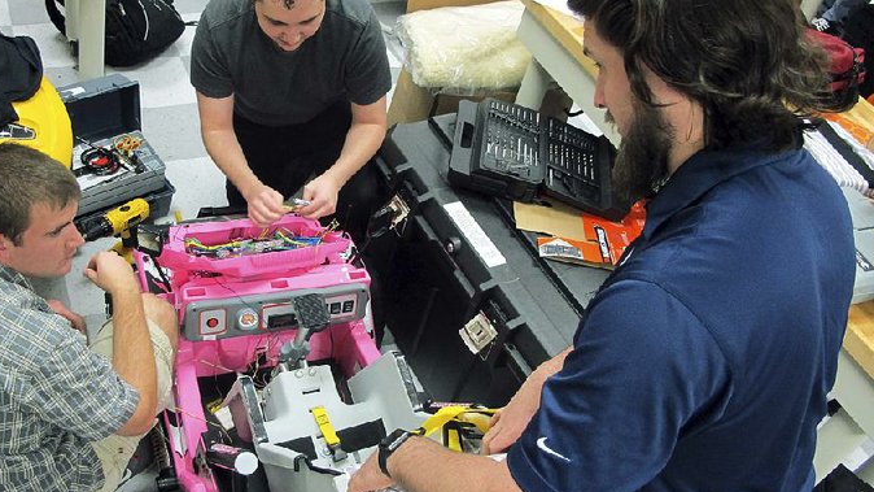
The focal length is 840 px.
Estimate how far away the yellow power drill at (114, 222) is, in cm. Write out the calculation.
Edge pixels: (81, 235), (150, 207)
True size ~ 21.7 cm
Size in pixels = sqrt((150 - 81)**2 + (235 - 207)**2) = 74 px
Depth = focal length * true size / size in pixels = 840 * 21.7 / 74 = 246.3 cm
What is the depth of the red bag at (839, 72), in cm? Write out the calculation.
Edge pixels: (828, 32), (843, 112)
True size ~ 22.1 cm
Size in pixels = sqrt((843 - 828)**2 + (112 - 32)**2) = 81 px
Depth = focal length * true size / size in pixels = 840 * 22.1 / 81 = 229.2 cm
